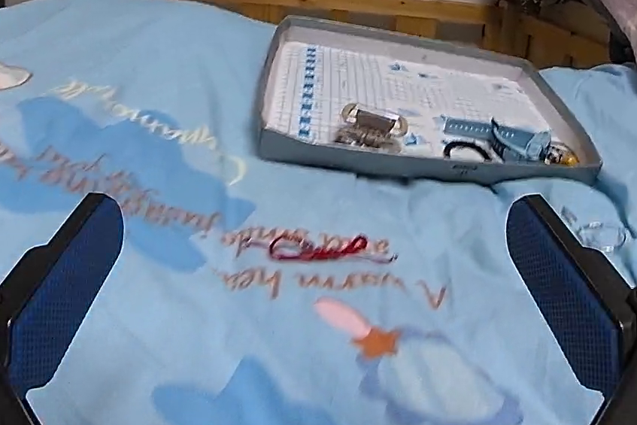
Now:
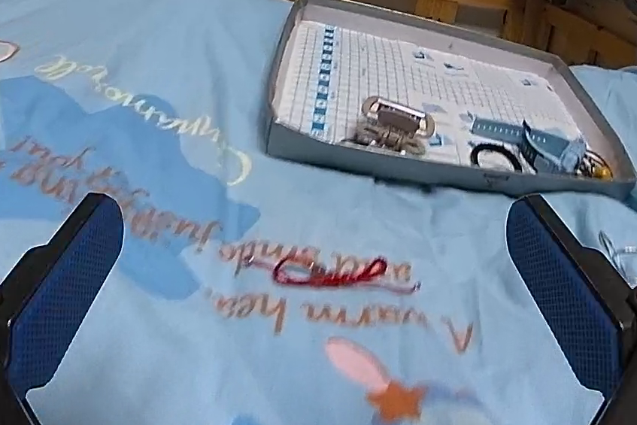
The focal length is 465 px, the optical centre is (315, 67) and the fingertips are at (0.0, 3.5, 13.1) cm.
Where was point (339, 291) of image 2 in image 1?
[327, 263]
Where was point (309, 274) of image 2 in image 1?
[300, 250]
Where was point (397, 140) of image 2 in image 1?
[374, 140]
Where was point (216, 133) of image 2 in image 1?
[214, 141]
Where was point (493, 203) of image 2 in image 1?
[465, 191]
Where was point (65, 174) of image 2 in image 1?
[86, 175]
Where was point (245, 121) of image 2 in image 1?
[238, 130]
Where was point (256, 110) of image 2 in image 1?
[248, 121]
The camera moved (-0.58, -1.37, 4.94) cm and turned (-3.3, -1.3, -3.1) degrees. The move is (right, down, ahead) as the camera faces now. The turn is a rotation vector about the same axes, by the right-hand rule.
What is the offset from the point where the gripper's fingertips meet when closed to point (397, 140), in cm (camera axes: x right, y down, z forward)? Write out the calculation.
Same point in image 1: (374, 140)
Lens distortion: small
Corrected for the turn = (374, 140) rotated by (3.3, 1.3, 3.1) degrees = (381, 116)
Disparity in y = 116 - 140 = -24 px
Pixels from centre = 116 - 67 = 49 px
Depth = (focal length · move down - pixels from centre · move ahead) / disparity = (465 · (-1.37) - 49 · 4.94) / (-24) = (-637.05 - 242.06) / (-24) = -879.11 / (-24) = 36.6 cm
Right of the camera ≈ 6.6 cm
Down from the camera ≈ 5.9 cm
Offset = (right, down, depth) - fingertips = (6.6, 5.9, 36.6) - (0.0, 3.5, 13.1) = (6.6, 2.4, 23.5) cm
Between the fingers? no
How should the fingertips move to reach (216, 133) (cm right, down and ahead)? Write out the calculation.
Same point in image 1: (214, 141)
Lens distortion: small
Corrected for the turn = (214, 141) rotated by (3.3, 1.3, 3.1) degrees = (223, 108)
Disparity in y = 108 - 133 = -25 px
Pixels from centre = 108 - 67 = 41 px
Depth = (focal length · move down - pixels from centre · move ahead) / disparity = (465 · (-1.37) - 41 · 4.94) / (-25) = (-637.05 - 202.54) / (-25) = -839.59 / (-25) = 33.6 cm
Right of the camera ≈ -7.3 cm
Down from the camera ≈ 4.9 cm
Offset = (right, down, depth) - fingertips = (-7.3, 4.9, 33.6) - (0.0, 3.5, 13.1) = (-7.3, 1.4, 20.5) cm
Between the fingers? no
